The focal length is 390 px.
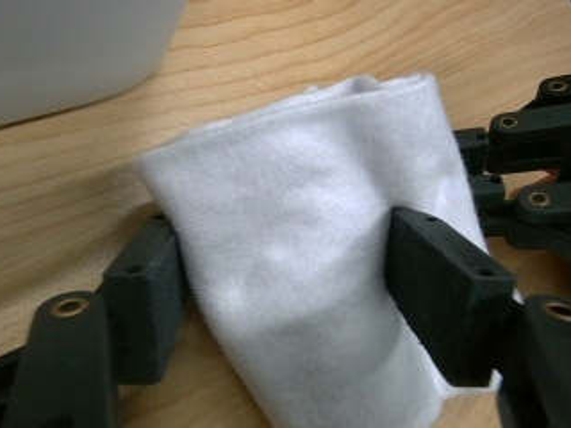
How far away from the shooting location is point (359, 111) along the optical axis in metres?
0.097

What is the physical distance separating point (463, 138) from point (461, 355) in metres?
0.128

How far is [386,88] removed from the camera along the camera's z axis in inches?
3.99

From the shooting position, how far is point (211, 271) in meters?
0.092

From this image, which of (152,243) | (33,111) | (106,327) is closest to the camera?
(106,327)

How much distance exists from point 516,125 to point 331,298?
125 mm

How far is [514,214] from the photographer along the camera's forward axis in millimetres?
160

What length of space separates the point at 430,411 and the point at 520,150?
0.391ft

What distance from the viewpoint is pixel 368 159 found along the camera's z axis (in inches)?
3.98

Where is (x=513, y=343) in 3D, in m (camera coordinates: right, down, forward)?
(0.039, 0.023, 0.070)

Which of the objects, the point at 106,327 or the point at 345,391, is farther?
the point at 345,391

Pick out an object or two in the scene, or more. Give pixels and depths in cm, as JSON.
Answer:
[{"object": "cloth", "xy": [304, 259], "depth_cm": 9.5}]

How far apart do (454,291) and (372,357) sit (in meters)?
0.034

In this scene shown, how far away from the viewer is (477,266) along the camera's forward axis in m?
0.076

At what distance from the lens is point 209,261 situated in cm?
9.2

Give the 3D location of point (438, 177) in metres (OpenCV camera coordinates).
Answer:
(0.044, -0.011, 0.115)

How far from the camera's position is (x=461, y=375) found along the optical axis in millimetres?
77
